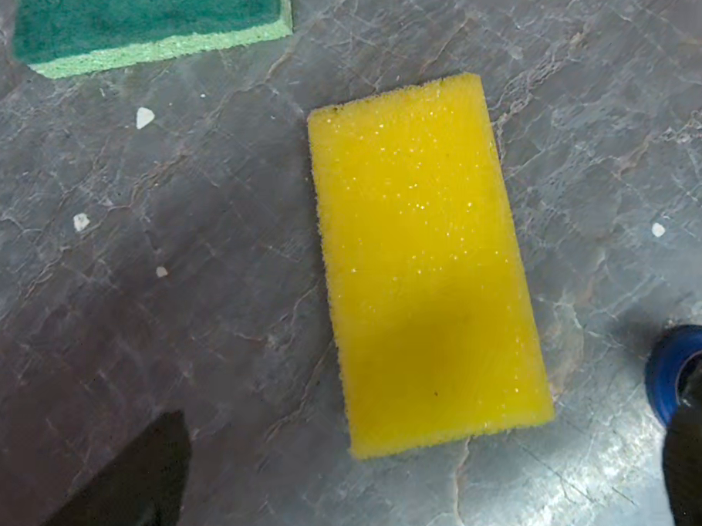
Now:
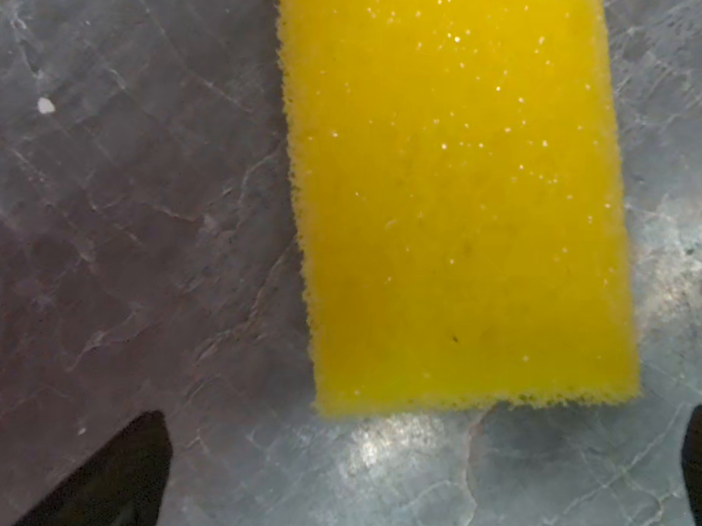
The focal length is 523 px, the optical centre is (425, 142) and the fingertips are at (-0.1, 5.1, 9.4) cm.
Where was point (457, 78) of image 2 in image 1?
[424, 230]
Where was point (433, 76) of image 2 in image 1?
[410, 230]
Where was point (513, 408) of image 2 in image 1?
[476, 437]
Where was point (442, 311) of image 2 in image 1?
[427, 377]
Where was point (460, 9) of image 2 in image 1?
[422, 190]
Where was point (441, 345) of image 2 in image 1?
[428, 399]
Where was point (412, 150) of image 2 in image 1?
[400, 276]
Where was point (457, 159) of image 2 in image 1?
[428, 279]
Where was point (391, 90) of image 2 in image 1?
[386, 240]
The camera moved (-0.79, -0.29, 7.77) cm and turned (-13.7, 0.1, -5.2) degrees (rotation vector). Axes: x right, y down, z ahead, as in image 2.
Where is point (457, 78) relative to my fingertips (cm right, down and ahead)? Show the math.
Match in image 1: (424, 230)
Lens distortion: small
With the camera's turn undone = (424, 230) rotated by (13.7, -0.1, 5.2) degrees = (421, 104)
Parallax in x = 421 − 457 = -36 px
Pixels from centre = 421 − 425 = -4 px
Depth = (focal length × move right − pixels from centre × move ahead) / parallax = (523 × (-0.79) − (-4) × 7.77) / (-36) = (-413.17 − (-31.08)) / (-36) = -382.09 / (-36) = 10.6 cm
Right of the camera = (x − centre x) × depth / focal length = (457 − 425) × 10.6 / 523 = 0.6 cm
Down from the camera = (y − centre y) × depth / focal length = (78 − 142) × 10.6 / 523 = -1.3 cm
From the fingertips = (right, down, depth) − fingertips = (0.6, -1.3, 10.6) − (-0.1, 5.1, 9.4) = (0.7, -6.4, 1.2) cm
Between the fingers? no
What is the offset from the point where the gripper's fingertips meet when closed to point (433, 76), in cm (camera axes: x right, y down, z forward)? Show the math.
Match in image 1: (410, 230)
Lens distortion: small
With the camera's turn undone = (410, 230) rotated by (13.7, -0.1, 5.2) degrees = (407, 102)
Parallax in x = 407 − 433 = -26 px
Pixels from centre = 407 − 425 = -18 px
Depth = (focal length × move right − pixels from centre × move ahead) / parallax = (523 × (-0.79) − (-18) × 7.77) / (-26) = (-413.17 − (-139.86)) / (-26) = -273.31 / (-26) = 10.5 cm
Right of the camera = (x − centre x) × depth / focal length = (433 − 425) × 10.5 / 523 = 0.2 cm
Down from the camera = (y − centre y) × depth / focal length = (76 − 142) × 10.5 / 523 = -1.3 cm
From the fingertips = (right, down, depth) − fingertips = (0.2, -1.3, 10.5) − (-0.1, 5.1, 9.4) = (0.3, -6.4, 1.1) cm
Between the fingers? no
